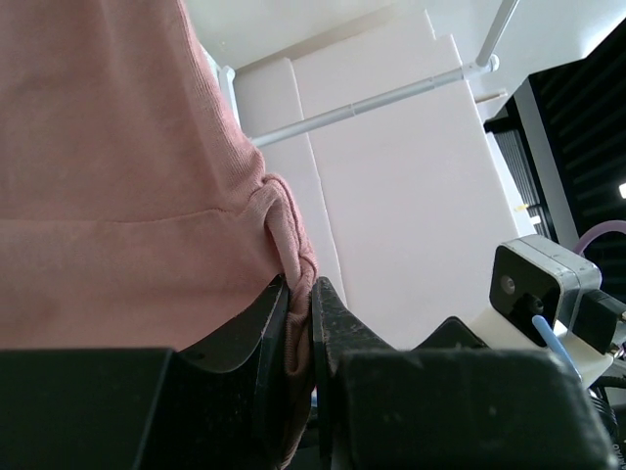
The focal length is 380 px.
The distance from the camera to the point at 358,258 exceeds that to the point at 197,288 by 695 mm.
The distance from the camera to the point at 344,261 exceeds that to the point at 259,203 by 725 mm.
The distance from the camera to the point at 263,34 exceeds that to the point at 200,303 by 661 mm.
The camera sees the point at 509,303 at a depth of 201 mm.
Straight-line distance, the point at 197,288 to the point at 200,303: 6 mm.
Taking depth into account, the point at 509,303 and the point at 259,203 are 147 mm apart.
